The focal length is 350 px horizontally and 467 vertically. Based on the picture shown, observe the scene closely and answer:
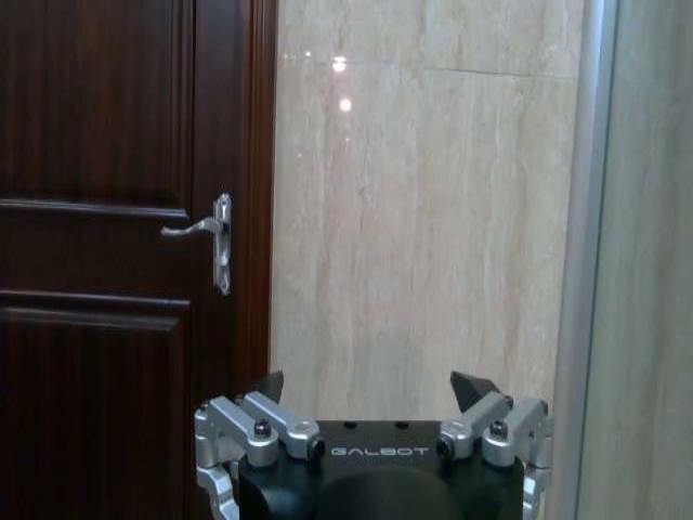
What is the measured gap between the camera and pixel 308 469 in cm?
12.2

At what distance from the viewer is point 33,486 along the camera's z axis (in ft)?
2.448

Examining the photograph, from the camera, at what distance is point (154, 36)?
2.267ft

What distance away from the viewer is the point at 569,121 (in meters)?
0.603

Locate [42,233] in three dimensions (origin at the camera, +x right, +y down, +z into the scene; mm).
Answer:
(-635, -46, 712)

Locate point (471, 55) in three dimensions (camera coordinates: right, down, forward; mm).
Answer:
(206, -267, 596)

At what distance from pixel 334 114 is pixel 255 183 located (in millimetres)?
162

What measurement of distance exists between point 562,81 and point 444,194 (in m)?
0.248

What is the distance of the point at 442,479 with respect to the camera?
0.392 feet

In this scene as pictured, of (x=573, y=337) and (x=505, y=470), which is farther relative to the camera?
(x=573, y=337)

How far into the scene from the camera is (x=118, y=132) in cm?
70.2

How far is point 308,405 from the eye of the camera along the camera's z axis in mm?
631

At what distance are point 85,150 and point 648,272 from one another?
1072 millimetres

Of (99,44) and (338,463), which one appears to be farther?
(99,44)

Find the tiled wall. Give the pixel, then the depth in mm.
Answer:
(422,206), 610 mm

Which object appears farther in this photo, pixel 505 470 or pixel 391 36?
pixel 391 36

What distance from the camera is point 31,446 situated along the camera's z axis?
0.740 m

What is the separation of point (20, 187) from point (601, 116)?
1096 mm
